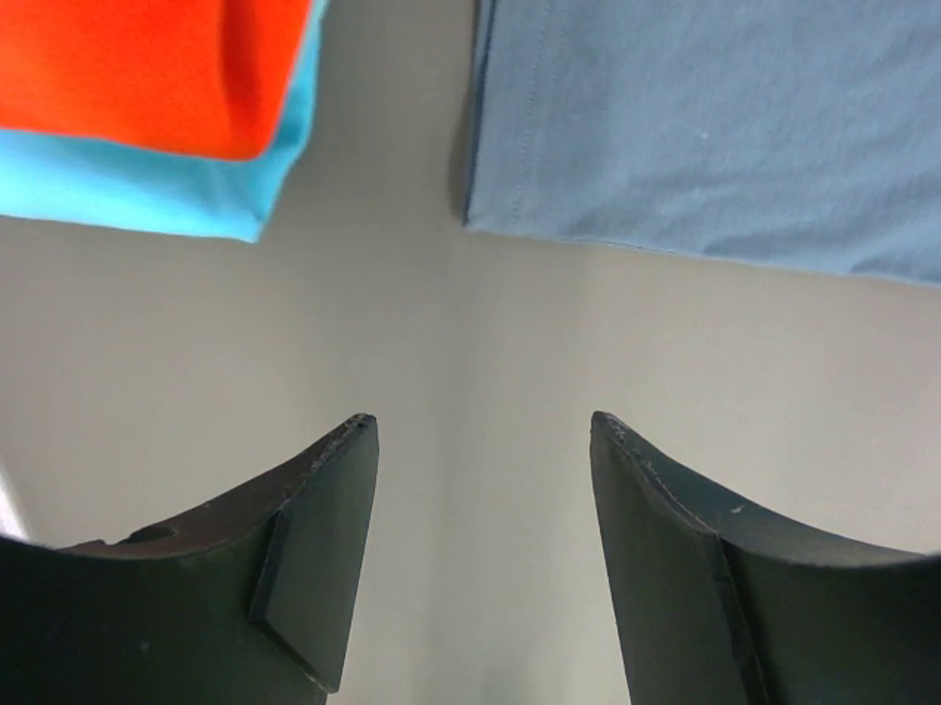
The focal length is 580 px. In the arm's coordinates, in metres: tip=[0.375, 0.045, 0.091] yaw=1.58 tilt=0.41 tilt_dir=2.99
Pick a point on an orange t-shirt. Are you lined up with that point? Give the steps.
Orange t-shirt: pixel (181, 77)
Where the gripper would land: (470, 313)
Error right in the picture ≈ -0.050 m
Error up in the picture ≈ 0.083 m
Picture right, in the arm's axes = (cos(yaw), sin(yaw)) = (cos(1.58), sin(1.58)) = (-0.009, 1.000)
Picture up, in the arm's axes = (-sin(yaw), cos(yaw)) = (-1.000, -0.009)
Move = error right × picture right + error up × picture up = -0.050 × (-0.009, 1.000) + 0.083 × (-1.000, -0.009) = (-0.083, -0.051) m
New position = tip + move = (0.375, 0.045) + (-0.083, -0.051) = (0.292, -0.006) m
Distance to move = √((-0.083)² + (-0.051)²) = 0.097 m
Lined up (within 0.02 m)? 0.097 ≥ 0.02, so no
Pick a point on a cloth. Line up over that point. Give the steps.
Cloth: pixel (762, 132)
Where the gripper would land: (470, 313)
Error right in the picture ≈ 0.097 m
Error up in the picture ≈ 0.063 m
Picture right, in the arm's axes = (cos(yaw), sin(yaw)) = (cos(1.58), sin(1.58)) = (-0.009, 1.000)
Picture up, in the arm's axes = (-sin(yaw), cos(yaw)) = (-1.000, -0.009)
Move = error right × picture right + error up × picture up = 0.097 × (-0.009, 1.000) + 0.063 × (-1.000, -0.009) = (-0.064, 0.096) m
New position = tip + move = (0.375, 0.045) + (-0.064, 0.096) = (0.311, 0.141) m
Distance to move = √((-0.064)² + 0.096²) = 0.115 m
Lined up to begin with (within 0.02 m)? 0.115 ≥ 0.02, so no
